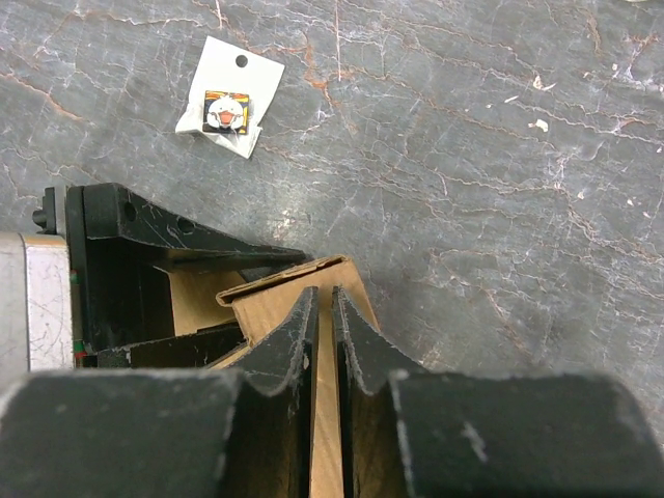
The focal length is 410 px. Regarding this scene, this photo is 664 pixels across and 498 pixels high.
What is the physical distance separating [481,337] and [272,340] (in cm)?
16.8

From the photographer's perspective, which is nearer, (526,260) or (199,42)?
(526,260)

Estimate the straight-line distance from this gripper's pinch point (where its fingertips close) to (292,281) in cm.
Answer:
1.5

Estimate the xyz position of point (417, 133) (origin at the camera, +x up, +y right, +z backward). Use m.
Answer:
(0.070, 0.052, -0.242)

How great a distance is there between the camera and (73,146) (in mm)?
275

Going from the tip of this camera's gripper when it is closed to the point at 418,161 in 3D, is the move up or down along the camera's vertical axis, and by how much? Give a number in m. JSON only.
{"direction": "up", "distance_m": 0.071}

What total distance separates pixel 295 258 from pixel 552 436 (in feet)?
0.68

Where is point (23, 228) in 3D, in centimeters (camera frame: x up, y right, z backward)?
(1.4, -21.1, -27.6)

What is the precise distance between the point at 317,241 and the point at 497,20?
0.558 ft

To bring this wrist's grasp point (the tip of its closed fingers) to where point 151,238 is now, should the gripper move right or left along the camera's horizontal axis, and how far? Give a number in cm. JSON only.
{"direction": "left", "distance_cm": 6.9}

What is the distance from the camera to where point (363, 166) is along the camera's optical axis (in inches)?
9.66

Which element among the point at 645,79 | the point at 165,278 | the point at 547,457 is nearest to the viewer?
the point at 547,457

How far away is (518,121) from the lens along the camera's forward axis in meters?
0.23

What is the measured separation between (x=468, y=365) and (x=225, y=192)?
17.9 cm

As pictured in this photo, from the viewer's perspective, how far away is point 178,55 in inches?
10.57

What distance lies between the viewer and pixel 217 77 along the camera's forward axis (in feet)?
0.83

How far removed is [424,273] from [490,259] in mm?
38

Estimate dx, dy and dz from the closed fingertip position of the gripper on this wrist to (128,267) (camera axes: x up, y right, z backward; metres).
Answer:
(0.011, -0.082, -0.018)

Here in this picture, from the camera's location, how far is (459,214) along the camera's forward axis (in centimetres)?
23.5

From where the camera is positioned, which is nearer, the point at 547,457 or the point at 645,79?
the point at 547,457

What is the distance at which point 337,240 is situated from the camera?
24.5 centimetres

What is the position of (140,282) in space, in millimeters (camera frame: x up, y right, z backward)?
(-14, -83, -176)

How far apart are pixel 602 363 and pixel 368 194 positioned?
0.16 metres

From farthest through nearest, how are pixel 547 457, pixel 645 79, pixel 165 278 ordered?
pixel 645 79 → pixel 165 278 → pixel 547 457

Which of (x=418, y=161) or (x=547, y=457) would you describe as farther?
(x=418, y=161)

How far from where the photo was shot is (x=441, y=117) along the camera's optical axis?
9.48 inches

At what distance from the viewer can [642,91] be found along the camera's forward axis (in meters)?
0.23
